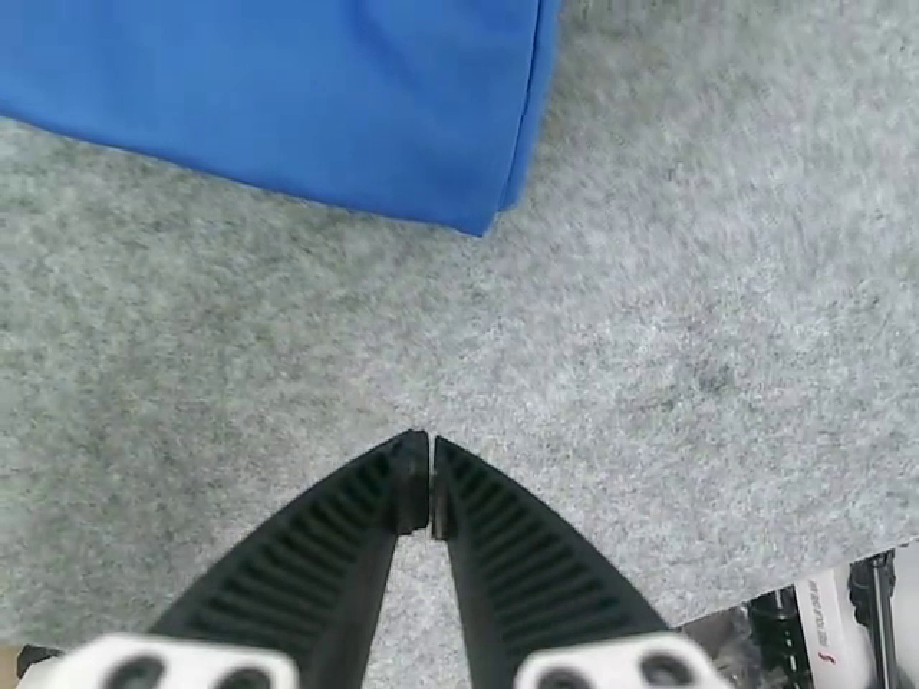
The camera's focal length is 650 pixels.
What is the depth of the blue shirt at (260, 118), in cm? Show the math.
Actual span ≈ 14.1 cm
Opposite edges: (12, 118), (539, 118)
Span in pixels = 539 − 12 = 527 px
Depth = focal length × actual span / span in pixels = 650 × 14.1 / 527 = 17.4 cm
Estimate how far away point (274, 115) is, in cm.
17.6
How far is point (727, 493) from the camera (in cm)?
25.7
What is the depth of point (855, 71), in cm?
21.9
